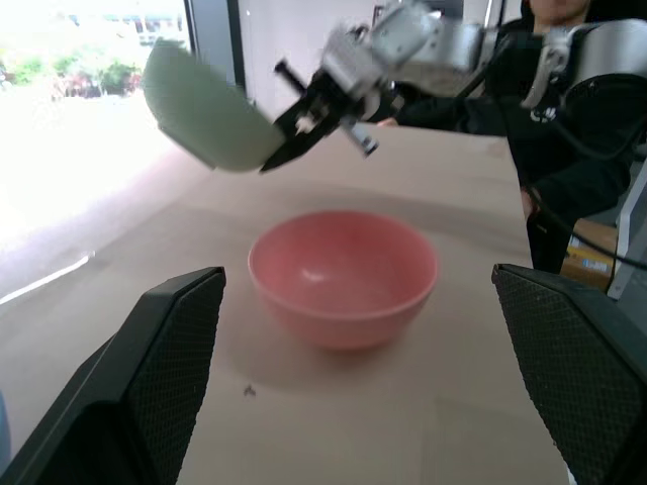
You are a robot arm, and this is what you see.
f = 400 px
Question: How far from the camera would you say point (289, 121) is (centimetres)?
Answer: Approximately 33.9 centimetres

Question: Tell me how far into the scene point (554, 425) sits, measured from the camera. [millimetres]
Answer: Approximately 77 millimetres

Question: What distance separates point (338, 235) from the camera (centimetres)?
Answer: Approximately 33.5 centimetres

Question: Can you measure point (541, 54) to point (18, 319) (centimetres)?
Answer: Approximately 46.3 centimetres

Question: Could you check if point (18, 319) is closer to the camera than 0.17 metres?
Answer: No

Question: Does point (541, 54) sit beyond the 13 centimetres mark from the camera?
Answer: Yes

